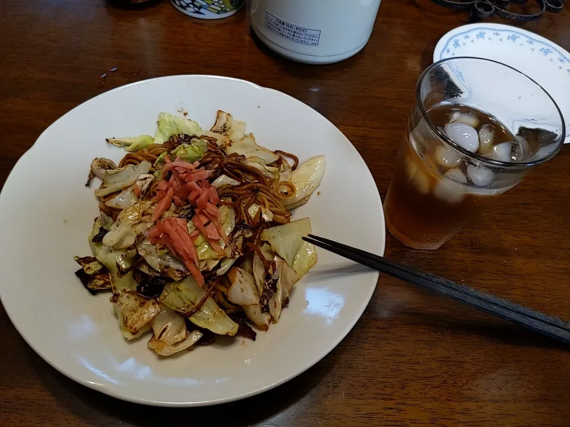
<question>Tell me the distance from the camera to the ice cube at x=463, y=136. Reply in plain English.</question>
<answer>The ice cube at x=463, y=136 sits 34.9 centimeters from the camera.</answer>
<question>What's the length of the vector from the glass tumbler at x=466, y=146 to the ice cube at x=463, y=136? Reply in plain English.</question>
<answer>distance from the glass tumbler at x=466, y=146 to the ice cube at x=463, y=136 is roughly 0.7 centimeters</answer>
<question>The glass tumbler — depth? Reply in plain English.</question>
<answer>In this image, the depth of the glass tumbler is roughly 34.6 centimeters.</answer>
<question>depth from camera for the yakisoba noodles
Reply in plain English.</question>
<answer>Seen from the camera, the yakisoba noodles lie at a depth of 33.8 centimeters.</answer>
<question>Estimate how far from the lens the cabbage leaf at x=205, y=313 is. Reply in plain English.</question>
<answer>By my estimate, the cabbage leaf at x=205, y=313 is 32.8 centimeters from the camera.</answer>
